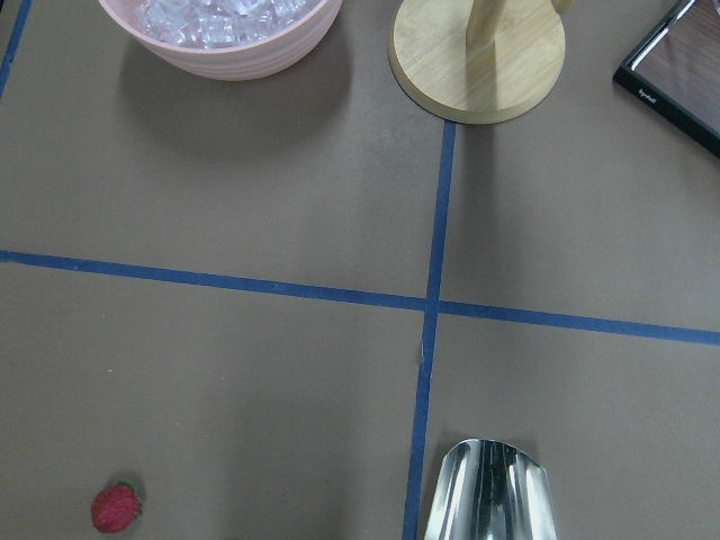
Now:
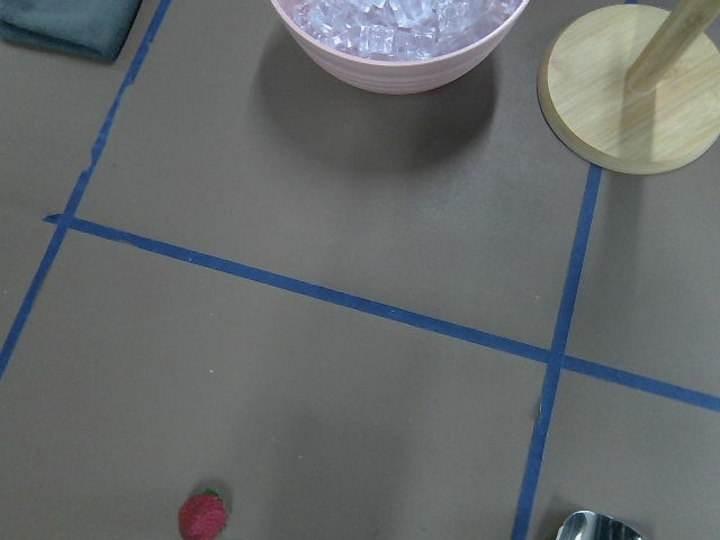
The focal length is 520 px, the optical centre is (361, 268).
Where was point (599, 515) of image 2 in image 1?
[482, 441]
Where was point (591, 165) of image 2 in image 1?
[445, 122]
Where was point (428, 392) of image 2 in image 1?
[318, 355]
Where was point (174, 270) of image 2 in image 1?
[62, 280]
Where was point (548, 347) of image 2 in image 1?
[424, 295]
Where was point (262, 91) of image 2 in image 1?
[126, 95]
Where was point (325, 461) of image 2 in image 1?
[229, 436]
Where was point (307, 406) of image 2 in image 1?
[206, 388]
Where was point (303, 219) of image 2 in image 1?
[180, 212]
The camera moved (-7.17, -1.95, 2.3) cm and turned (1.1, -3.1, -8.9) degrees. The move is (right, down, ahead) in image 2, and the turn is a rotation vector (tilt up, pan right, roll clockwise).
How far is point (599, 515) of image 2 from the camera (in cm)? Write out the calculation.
Same point in image 1: (482, 441)
Lens distortion: small
Corrected for the turn = (482, 441) rotated by (-1.1, 3.1, 8.9) degrees = (483, 474)
Disparity in x = 483 − 599 = -116 px
Pixels from centre = 483 − 361 = 122 px
Depth = (focal length × move right − pixels from centre × move ahead) ÷ disparity = (520 × (-7.17) − 122 × 2.3) ÷ (-116) = (-3728.4 − 280.6) ÷ (-116) = -4009 ÷ (-116) = 34.6 cm
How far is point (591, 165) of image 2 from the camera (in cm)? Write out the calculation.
Same point in image 1: (445, 122)
Lens distortion: small
Corrected for the turn = (445, 122) rotated by (-1.1, 3.1, 8.9) degrees = (495, 148)
Disparity in x = 495 − 591 = -96 px
Pixels from centre = 495 − 361 = 134 px
Depth = (focal length × move right − pixels from centre × move ahead) ÷ disparity = (520 × (-7.17) − 134 × 2.3) ÷ (-96) = (-3728.4 − 308.2) ÷ (-96) = -4036.6 ÷ (-96) = 42.0 cm
